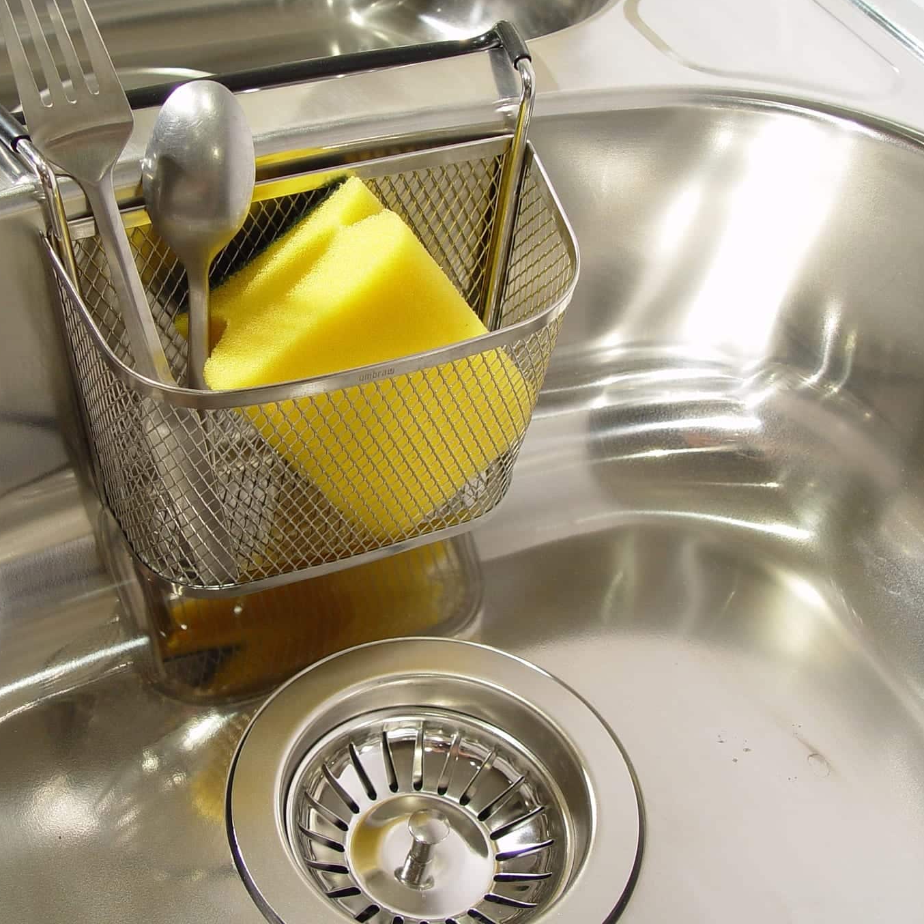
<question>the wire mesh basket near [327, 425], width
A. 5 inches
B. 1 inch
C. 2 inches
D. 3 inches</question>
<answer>A. 5 inches</answer>
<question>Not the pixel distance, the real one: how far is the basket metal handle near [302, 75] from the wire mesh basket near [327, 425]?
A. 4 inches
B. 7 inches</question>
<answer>A. 4 inches</answer>
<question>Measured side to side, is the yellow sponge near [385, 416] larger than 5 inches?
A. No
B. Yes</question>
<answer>A. No</answer>
